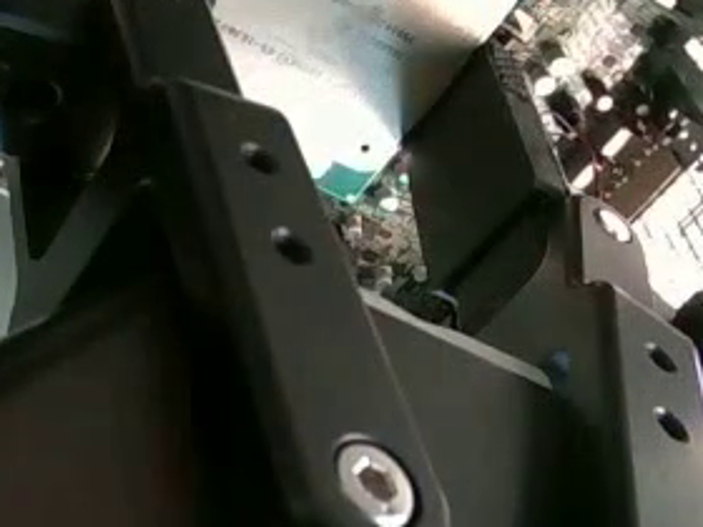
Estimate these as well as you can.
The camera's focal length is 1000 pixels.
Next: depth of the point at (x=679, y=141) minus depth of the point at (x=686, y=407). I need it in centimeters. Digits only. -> 28.7
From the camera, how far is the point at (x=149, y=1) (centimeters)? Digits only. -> 10.5
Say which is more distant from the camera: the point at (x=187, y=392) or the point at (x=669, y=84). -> point at (x=669, y=84)
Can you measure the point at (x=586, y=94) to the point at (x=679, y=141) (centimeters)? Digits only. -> 3.9
